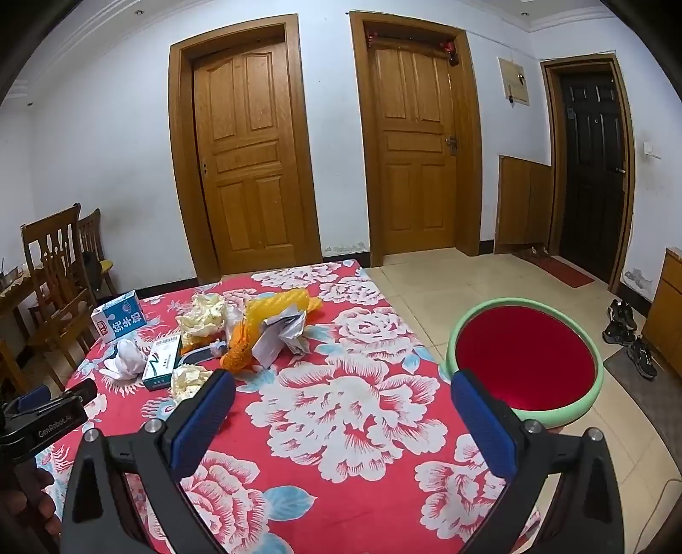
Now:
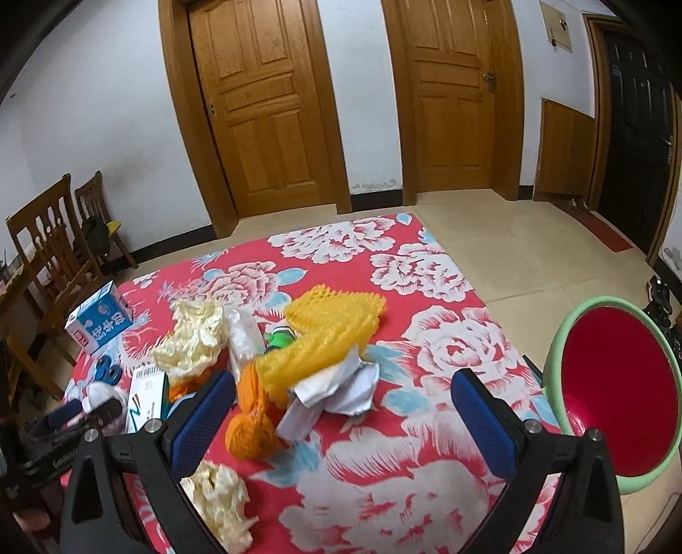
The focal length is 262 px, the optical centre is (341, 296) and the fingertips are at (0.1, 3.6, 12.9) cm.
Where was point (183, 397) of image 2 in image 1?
[191, 352]
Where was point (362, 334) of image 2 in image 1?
[300, 301]
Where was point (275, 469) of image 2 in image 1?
[247, 384]
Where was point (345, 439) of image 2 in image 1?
[291, 366]
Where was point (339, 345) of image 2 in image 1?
[287, 302]
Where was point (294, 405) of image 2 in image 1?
[263, 335]
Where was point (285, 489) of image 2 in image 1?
[251, 393]
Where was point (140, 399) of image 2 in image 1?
[158, 354]
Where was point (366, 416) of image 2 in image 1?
[304, 356]
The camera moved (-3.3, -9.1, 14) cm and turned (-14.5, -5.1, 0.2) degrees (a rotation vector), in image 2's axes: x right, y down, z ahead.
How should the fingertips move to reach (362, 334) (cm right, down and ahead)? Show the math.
Match in image 1: (300, 301)
Lens distortion: small
With the camera's turn undone = (300, 301) rotated by (14.5, 5.1, -0.2) degrees = (323, 234)
Shift in y = 234 − 334 = -100 px
Pixels from centre = 234 − 296 = -62 px
Depth = (focal length × move down − pixels from centre × move ahead) / shift = (262 × (-9.1) − (-62) × 14) / (-100) = (-2384.2 − (-868)) / (-100) = -1516.2 / (-100) = 15.2 cm
Right of the camera = (x − centre x) × depth / focal length = (362 − 341) × 15.2 / 262 = 1.2 cm
Down from the camera = (y − centre y) × depth / focal length = (334 − 296) × 15.2 / 262 = 2.2 cm
Offset = (right, down, depth) − fingertips = (1.2, 2.2, 15.2) − (0.1, 3.6, 12.9) = (1.1, -1.4, 2.3) cm
Between the fingers? no
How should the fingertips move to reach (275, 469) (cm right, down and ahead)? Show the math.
Match in image 1: (247, 384)
Lens distortion: too large to triangulate
Depth ≈ 14.6 cm
Right of the camera ≈ -4.5 cm
Down from the camera ≈ 11.8 cm
Offset = (right, down, depth) − fingertips = (-4.5, 11.8, 14.6) − (0.1, 3.6, 12.9) = (-4.6, 8.2, 1.7) cm
Between the fingers? no
